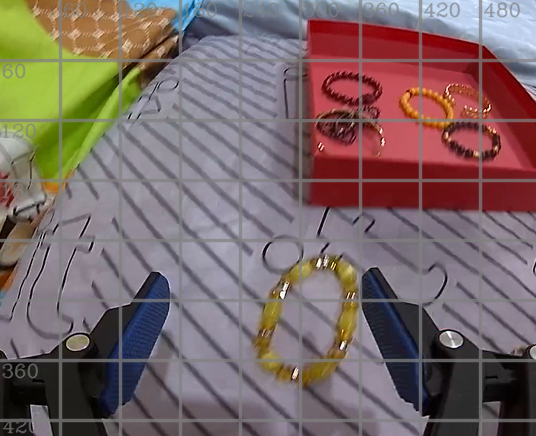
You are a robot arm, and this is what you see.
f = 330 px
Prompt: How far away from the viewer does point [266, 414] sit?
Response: About 15.4 cm

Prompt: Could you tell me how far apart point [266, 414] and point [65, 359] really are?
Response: About 12.1 cm

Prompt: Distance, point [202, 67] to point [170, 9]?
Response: About 12.6 cm

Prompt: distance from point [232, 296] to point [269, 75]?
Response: About 25.3 cm

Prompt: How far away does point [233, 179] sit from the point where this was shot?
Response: About 25.0 cm

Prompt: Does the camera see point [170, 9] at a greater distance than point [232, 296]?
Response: Yes

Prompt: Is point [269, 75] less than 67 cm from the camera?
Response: Yes

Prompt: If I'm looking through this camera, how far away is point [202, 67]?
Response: About 35.9 cm

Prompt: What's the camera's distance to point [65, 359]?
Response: About 6.7 cm

